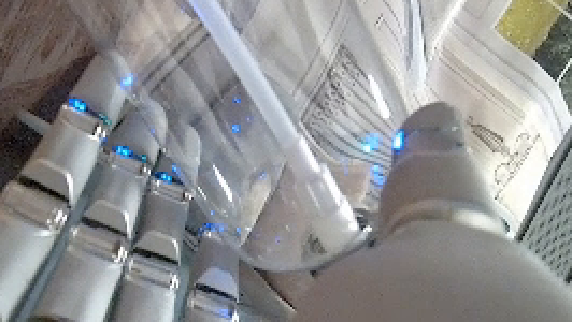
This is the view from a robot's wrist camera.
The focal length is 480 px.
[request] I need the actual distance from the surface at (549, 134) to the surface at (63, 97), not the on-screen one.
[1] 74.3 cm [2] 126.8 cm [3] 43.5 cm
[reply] [1]
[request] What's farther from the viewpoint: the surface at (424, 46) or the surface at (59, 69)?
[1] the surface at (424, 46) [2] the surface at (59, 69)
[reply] [1]
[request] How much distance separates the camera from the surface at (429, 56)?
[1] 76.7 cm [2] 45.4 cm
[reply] [1]
